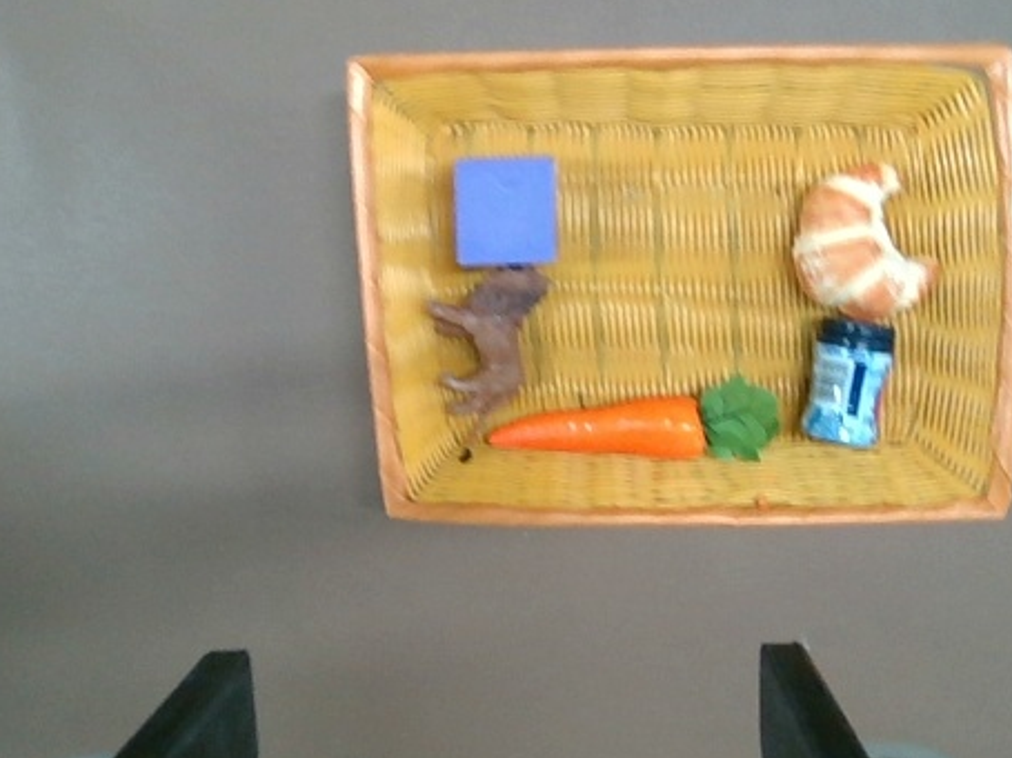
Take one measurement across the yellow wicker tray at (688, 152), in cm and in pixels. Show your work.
True span ≈ 28.5 cm
Edge pixels: (682, 49), (692, 520)
Span in pixels = √((692 − 682)² + (520 − 49)²) = 471 px
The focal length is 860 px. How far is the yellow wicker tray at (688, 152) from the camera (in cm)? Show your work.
Distance = focal length × true span / span in pixels = 860 × 28.5 / 471 = 52.0 cm
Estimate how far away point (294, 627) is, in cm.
61.5
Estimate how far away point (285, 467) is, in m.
0.602
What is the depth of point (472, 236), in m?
0.518
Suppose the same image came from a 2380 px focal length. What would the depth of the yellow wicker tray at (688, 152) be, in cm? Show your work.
Distance = focal length × true span / span in pixels = 2380 × 28.5 / 471 = 144.0 cm
